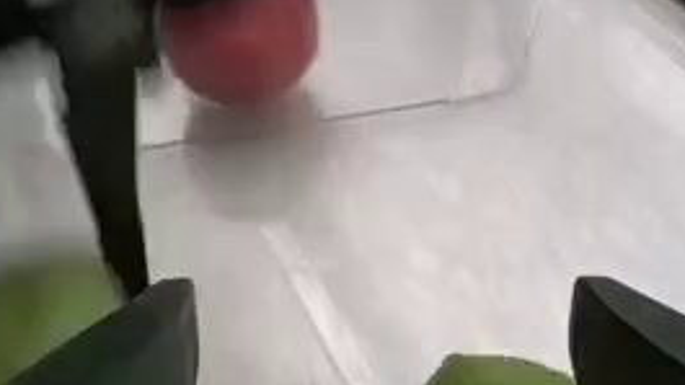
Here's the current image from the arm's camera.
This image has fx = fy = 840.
Query: Check the photo: how much farther is the point at (368, 24) than the point at (484, 365)? (in centimeters)
Result: 8.9 centimeters
Query: i need the depth for the point at (629, 370)
(in centimeters)
Result: 9.1 centimeters
Query: What's the depth to the point at (16, 47)? (in centimeters)
Result: 19.3 centimeters
Query: Am I right that the point at (249, 164) is closer to the camera than the point at (484, 277), or not? Write 1 for yes and 0 for no.
Result: 0
Query: depth of the point at (249, 288)
(in centimeters)
Result: 30.6 centimeters
